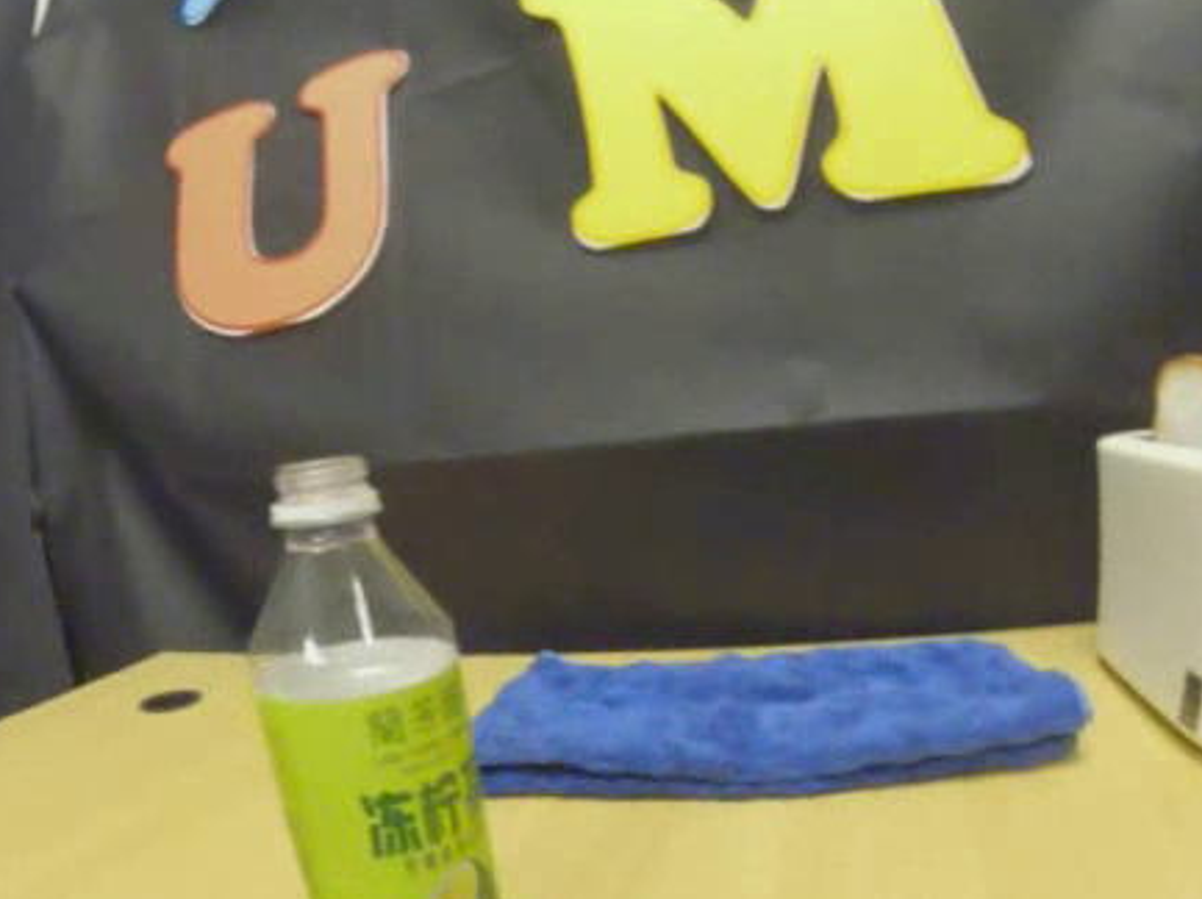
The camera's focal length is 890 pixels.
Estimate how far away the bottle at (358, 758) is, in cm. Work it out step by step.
Actual size ≈ 5.4 cm
Opposite edges: (275, 772), (467, 741)
Size in the image = √((467 − 275)² + (772 − 741)²) = 194 px
Distance from the camera = focal length × actual size ÷ size in the image = 890 × 5.4 ÷ 194 = 24.8 cm
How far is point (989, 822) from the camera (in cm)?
33.7
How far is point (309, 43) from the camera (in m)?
0.783
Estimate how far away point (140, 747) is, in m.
0.609
